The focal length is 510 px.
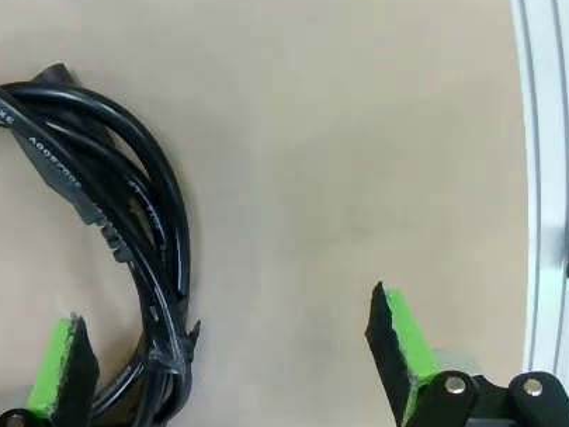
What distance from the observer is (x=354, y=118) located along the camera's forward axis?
15.8 cm

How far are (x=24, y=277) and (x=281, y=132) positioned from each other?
3.89 inches

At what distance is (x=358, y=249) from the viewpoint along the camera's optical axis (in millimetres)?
173

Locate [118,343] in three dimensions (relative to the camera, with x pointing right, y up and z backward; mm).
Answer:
(-58, -47, -170)

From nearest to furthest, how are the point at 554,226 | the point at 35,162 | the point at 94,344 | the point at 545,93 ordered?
the point at 35,162 → the point at 94,344 → the point at 545,93 → the point at 554,226

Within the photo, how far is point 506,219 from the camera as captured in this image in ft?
0.591

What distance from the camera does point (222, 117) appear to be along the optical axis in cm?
15.1

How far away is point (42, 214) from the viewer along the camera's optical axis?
15.1 cm

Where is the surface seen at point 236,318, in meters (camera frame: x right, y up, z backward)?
(-0.016, -0.036, -0.174)

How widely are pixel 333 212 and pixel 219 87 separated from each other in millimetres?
55

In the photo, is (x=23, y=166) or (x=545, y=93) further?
(x=545, y=93)

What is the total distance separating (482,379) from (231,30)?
0.379 ft

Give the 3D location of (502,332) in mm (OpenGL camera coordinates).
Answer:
(92, -50, -197)

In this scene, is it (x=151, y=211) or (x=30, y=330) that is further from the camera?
(x=30, y=330)

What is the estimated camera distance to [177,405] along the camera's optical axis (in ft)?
0.537

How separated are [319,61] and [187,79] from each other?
4.0 centimetres

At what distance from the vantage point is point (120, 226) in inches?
5.27

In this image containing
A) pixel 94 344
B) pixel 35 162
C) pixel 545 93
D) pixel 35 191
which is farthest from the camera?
pixel 545 93

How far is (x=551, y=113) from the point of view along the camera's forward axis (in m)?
0.328

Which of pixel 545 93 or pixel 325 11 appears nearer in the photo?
pixel 325 11

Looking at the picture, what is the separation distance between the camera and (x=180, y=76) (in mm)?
145

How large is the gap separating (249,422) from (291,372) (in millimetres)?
28

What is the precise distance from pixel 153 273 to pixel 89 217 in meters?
0.024
